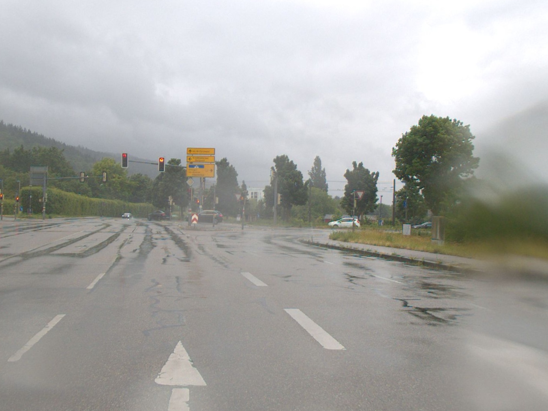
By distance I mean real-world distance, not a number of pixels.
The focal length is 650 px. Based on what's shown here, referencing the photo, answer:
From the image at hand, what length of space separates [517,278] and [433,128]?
3755 centimetres

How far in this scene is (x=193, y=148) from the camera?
197ft

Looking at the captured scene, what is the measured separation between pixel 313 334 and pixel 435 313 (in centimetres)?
296

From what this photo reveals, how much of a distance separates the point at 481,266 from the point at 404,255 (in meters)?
5.23

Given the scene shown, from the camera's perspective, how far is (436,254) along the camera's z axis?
25237 millimetres

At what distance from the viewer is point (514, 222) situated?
145 feet

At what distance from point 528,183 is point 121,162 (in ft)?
111

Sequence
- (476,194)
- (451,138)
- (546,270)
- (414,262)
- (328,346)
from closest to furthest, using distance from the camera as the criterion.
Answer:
(328,346)
(546,270)
(414,262)
(476,194)
(451,138)

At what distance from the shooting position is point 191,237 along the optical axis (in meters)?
52.6

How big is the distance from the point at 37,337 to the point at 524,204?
41948 millimetres

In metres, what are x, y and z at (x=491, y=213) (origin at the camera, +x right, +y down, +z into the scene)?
(14.38, 0.49, 44.36)

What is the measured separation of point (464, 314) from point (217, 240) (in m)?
50.3

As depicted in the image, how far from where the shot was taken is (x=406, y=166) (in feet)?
175

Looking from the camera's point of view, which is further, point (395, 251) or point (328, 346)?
point (395, 251)

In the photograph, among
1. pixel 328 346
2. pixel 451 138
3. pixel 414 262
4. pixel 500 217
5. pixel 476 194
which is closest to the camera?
pixel 328 346

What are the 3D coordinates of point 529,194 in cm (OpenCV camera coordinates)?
(1673, -68, 4397)

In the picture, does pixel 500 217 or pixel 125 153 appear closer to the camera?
pixel 500 217

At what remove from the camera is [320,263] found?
20758 mm

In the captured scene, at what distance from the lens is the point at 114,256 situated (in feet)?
67.3

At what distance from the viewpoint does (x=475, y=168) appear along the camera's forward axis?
51536mm

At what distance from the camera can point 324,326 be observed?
887 cm

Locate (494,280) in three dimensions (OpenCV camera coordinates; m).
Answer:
(5.67, 1.83, 17.17)

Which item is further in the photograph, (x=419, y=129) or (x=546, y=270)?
(x=419, y=129)
